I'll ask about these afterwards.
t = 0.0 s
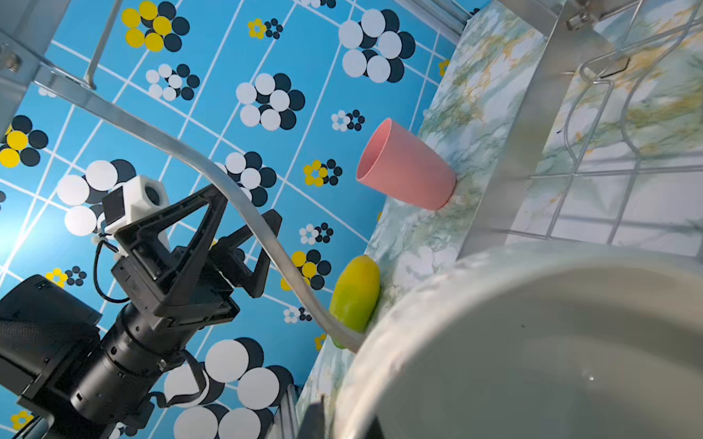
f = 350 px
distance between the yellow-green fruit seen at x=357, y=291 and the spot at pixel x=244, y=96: 38.6 centimeters
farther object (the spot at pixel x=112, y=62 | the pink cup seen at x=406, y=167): the spot at pixel x=112, y=62
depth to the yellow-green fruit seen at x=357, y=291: 46.9 centimeters
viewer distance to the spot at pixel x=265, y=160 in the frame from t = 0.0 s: 63.7 centimeters
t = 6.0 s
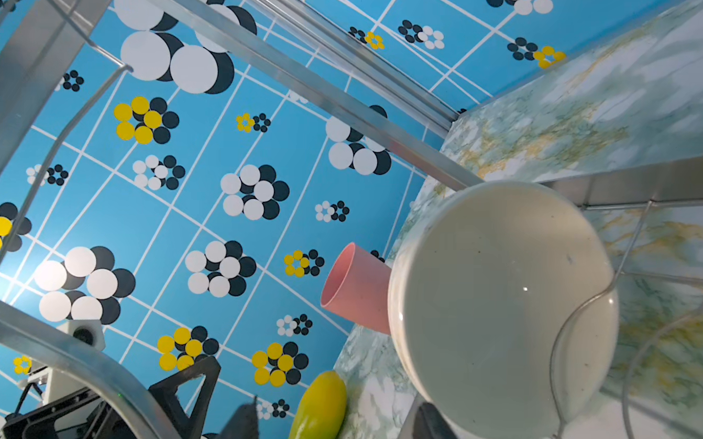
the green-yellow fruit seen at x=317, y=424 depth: 43.2 centimeters
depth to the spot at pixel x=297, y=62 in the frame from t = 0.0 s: 63.6 centimeters
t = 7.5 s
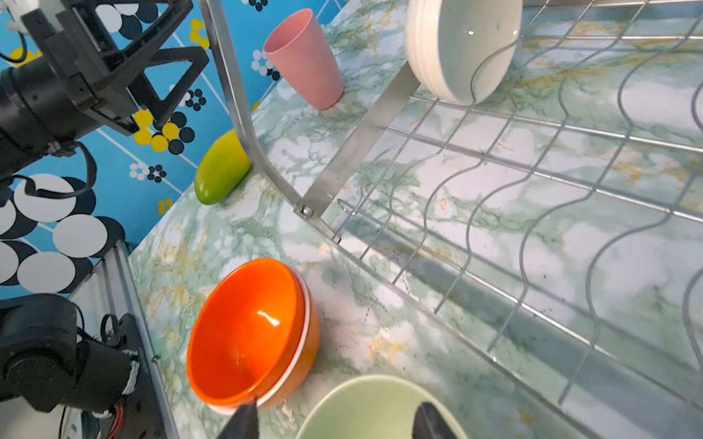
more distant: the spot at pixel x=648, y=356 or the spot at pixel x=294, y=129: the spot at pixel x=294, y=129
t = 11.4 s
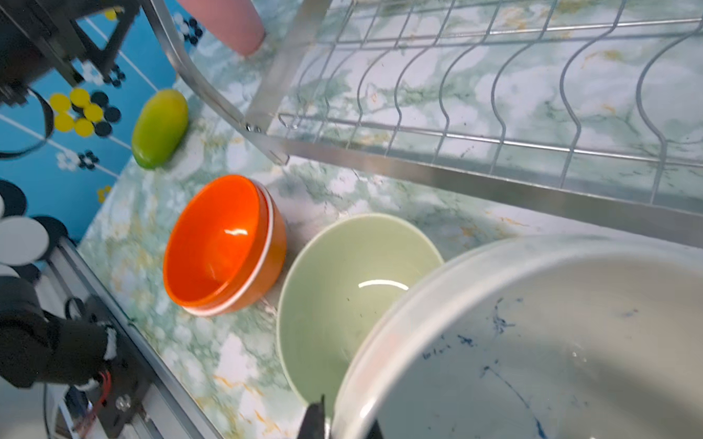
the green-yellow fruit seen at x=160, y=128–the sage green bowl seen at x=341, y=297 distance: 38.7 centimeters
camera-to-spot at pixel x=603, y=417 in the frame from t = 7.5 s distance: 20.2 centimeters
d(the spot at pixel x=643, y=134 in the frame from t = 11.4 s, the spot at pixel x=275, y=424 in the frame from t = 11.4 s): 31.0 centimeters
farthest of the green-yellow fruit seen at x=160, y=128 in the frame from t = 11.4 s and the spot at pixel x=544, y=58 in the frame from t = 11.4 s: the green-yellow fruit seen at x=160, y=128 in the frame from t = 11.4 s
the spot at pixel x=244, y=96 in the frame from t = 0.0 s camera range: 61.7 centimeters
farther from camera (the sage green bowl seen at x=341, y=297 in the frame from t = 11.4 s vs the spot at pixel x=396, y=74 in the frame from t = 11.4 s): the spot at pixel x=396, y=74 in the frame from t = 11.4 s
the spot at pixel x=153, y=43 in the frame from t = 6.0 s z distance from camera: 58.5 centimeters
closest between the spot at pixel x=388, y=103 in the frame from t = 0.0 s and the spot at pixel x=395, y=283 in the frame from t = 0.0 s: the spot at pixel x=395, y=283 in the frame from t = 0.0 s
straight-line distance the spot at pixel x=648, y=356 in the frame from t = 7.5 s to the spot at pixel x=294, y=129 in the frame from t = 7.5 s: 44.8 centimeters
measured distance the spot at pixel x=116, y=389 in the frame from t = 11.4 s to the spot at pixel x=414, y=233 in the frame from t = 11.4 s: 35.1 centimeters
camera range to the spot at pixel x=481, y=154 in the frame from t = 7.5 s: 33.0 centimeters
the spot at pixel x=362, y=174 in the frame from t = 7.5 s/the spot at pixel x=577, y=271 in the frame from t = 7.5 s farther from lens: the spot at pixel x=362, y=174 in the frame from t = 7.5 s
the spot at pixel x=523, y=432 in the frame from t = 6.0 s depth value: 16.6 centimeters
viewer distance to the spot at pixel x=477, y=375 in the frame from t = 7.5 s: 24.0 centimeters
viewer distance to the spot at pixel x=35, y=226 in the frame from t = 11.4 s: 57.0 centimeters
